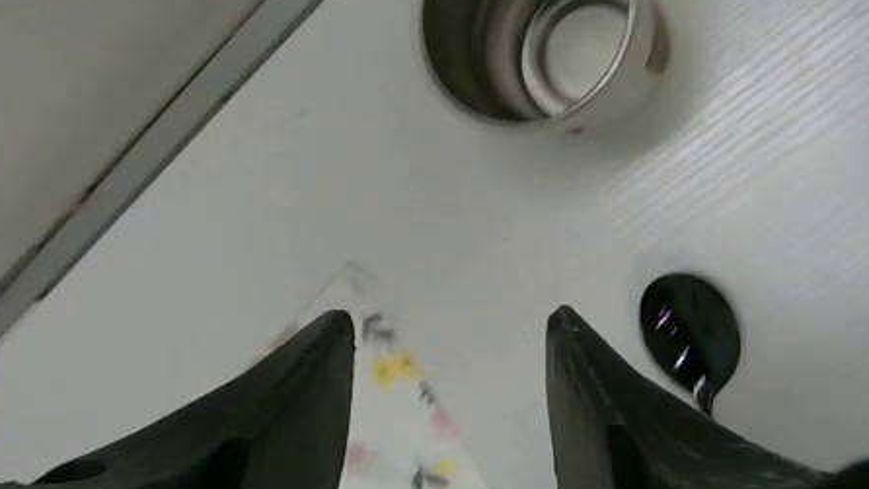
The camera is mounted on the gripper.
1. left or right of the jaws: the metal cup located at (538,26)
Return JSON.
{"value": "right"}
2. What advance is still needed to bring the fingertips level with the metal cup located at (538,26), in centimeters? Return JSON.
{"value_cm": 18.9}
